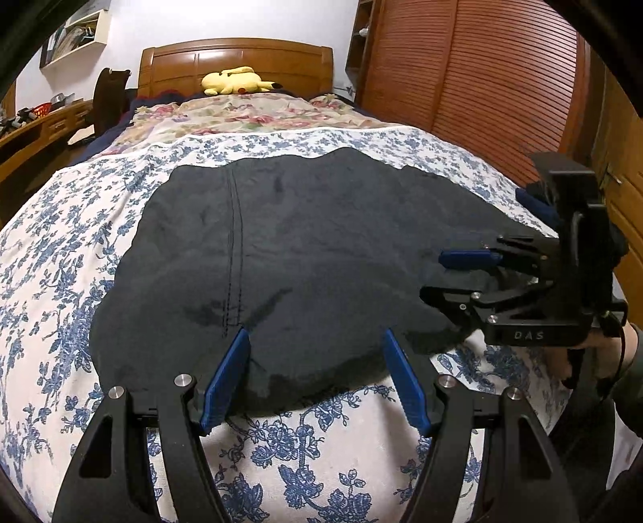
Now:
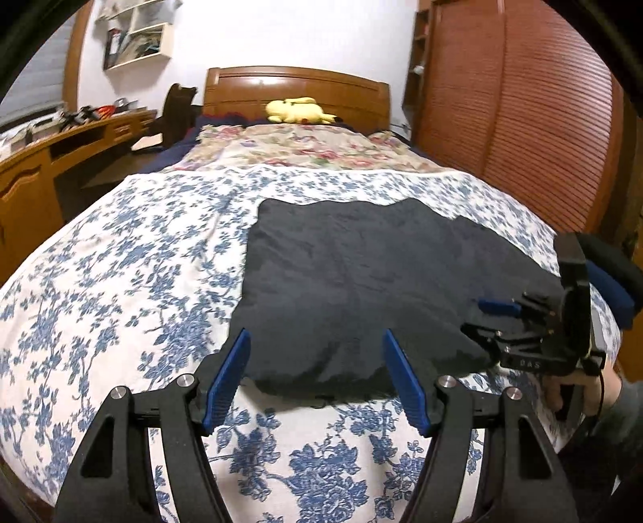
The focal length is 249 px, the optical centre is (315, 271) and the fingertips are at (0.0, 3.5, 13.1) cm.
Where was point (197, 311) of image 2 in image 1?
[86, 307]
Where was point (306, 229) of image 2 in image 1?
[210, 192]
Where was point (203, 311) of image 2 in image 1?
[92, 306]
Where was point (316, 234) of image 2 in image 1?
[219, 195]
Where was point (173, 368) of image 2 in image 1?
[62, 379]
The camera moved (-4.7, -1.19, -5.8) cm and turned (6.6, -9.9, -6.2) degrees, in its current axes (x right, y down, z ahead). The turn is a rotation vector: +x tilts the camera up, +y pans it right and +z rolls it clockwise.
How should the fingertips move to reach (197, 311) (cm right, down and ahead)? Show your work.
Same point in image 1: (86, 307)
Lens distortion: too large to triangulate
Estimated depth ≈ 22.0 cm
Right of the camera ≈ -11.5 cm
Down from the camera ≈ 4.0 cm
Offset = (right, down, depth) − fingertips = (-11.5, 4.0, 22.0) − (0.0, 3.5, 13.1) = (-11.5, 0.5, 8.9) cm
Would the fingertips close on that exact spot? no
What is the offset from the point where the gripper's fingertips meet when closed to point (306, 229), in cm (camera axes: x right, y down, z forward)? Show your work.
Same point in image 1: (210, 192)
Lens distortion: too large to triangulate
Estimated depth ≈ 32.3 cm
Right of the camera = (x − centre x) × depth ÷ focal length = (306 − 315) × 32.3 ÷ 249 = -1.2 cm
Down from the camera = (y − centre y) × depth ÷ focal length = (229 − 271) × 32.3 ÷ 249 = -5.4 cm
Offset = (right, down, depth) − fingertips = (-1.2, -5.4, 32.3) − (0.0, 3.5, 13.1) = (-1.2, -8.9, 19.2) cm
Would the fingertips close on that exact spot? no
